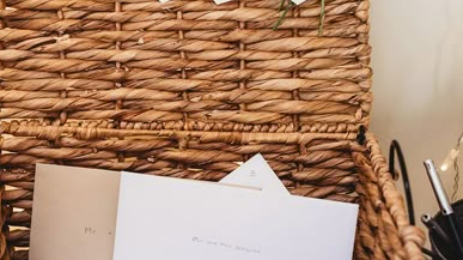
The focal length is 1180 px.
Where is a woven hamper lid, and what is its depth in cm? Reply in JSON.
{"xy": [178, 34], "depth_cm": 99.0}
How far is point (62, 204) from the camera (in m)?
0.97
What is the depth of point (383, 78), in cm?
107.3
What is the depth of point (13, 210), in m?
1.01
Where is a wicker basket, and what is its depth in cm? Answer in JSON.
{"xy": [177, 128], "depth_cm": 99.2}
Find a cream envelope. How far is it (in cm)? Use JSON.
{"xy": [226, 233], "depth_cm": 93.2}
